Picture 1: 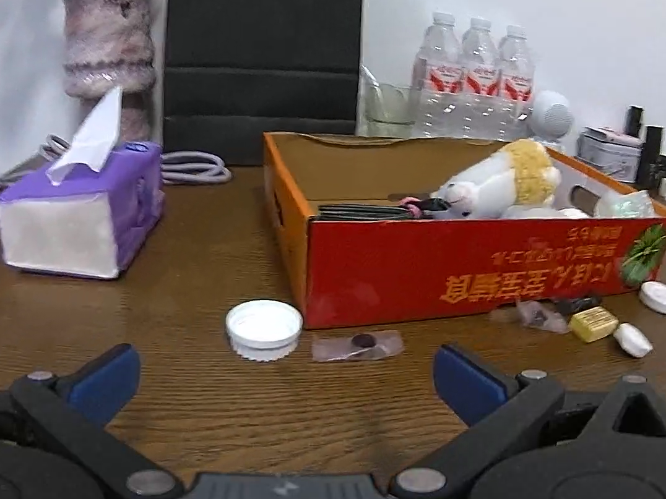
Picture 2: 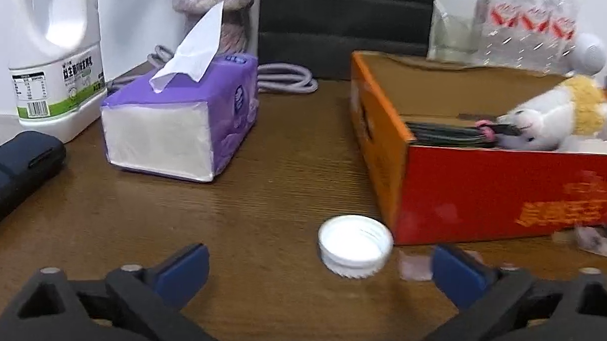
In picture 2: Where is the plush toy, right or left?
Right.
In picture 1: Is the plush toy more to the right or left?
Right.
